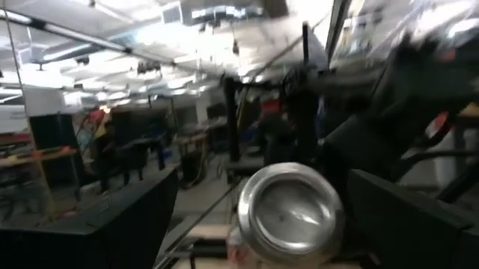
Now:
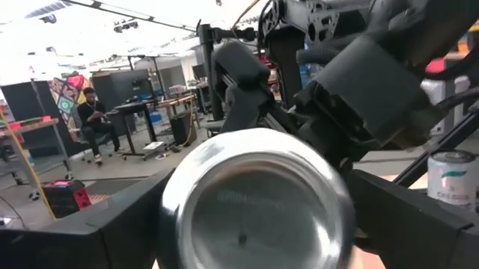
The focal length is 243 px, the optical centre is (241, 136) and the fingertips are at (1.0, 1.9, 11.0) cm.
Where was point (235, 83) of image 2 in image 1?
[274, 139]
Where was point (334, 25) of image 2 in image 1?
[344, 102]
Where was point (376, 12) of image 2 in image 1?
[374, 101]
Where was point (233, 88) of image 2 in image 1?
[272, 142]
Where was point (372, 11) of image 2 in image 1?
[372, 98]
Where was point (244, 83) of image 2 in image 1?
[280, 139]
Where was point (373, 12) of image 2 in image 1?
[373, 100]
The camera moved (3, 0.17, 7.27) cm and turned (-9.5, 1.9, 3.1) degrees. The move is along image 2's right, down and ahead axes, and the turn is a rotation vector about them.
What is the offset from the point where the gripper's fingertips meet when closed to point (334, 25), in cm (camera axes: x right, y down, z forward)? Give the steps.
In image 1: (344, 102)
Lens distortion: small
With the camera's turn undone = (344, 102) rotated by (9.5, -1.9, -3.1) degrees = (335, 55)
Disparity in y = 55 − 25 = 30 px
Pixels from centre = 55 − 136 = -81 px
Depth = (focal length × move down − pixels from centre × move ahead) / disparity = (243 × 0.17 − (-81) × 7.27) / 30 = (41.31 − (-588.87)) / 30 = 630.18 / 30 = 21.0 cm
Right of the camera = (x − centre x) × depth / focal length = (334 − 241) × 21.0 / 243 = 8.0 cm
Down from the camera = (y − centre y) × depth / focal length = (25 − 136) × 21.0 / 243 = -9.6 cm
From the fingertips = (right, down, depth) − fingertips = (8.0, -9.6, 21.0) − (1.0, 1.9, 11.0) = (7.0, -11.5, 10.0) cm
If I closed now, would that point be between the fingertips? no
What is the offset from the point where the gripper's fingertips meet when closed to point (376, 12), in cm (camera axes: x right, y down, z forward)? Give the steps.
In image 1: (374, 101)
Lens distortion: small
With the camera's turn undone = (374, 101) rotated by (9.5, -1.9, -3.1) degrees = (366, 52)
Disparity in y = 52 − 12 = 40 px
Pixels from centre = 52 − 136 = -84 px
Depth = (focal length × move down − pixels from centre × move ahead) / disparity = (243 × 0.17 − (-84) × 7.27) / 40 = (41.31 − (-610.68)) / 40 = 651.99 / 40 = 16.3 cm
Right of the camera ≈ 9.1 cm
Down from the camera ≈ -8.5 cm
From the fingertips = (right, down, depth) − fingertips = (9.1, -8.5, 16.3) − (1.0, 1.9, 11.0) = (8.1, -10.4, 5.3) cm
If I closed now, would that point be between the fingertips? no
